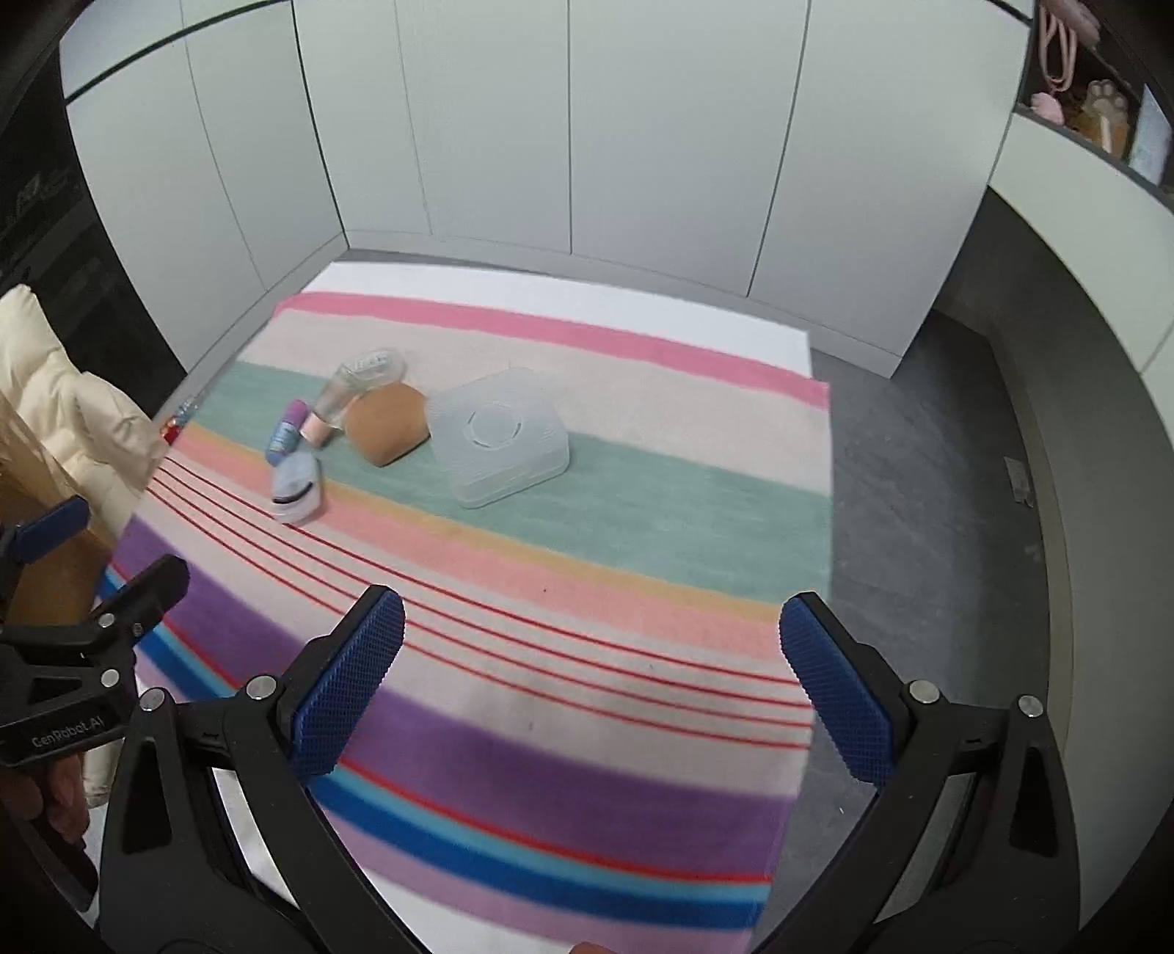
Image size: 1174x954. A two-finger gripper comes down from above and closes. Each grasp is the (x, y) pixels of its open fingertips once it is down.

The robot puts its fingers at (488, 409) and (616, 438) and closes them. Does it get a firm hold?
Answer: No

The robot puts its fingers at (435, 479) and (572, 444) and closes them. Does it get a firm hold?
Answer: Yes

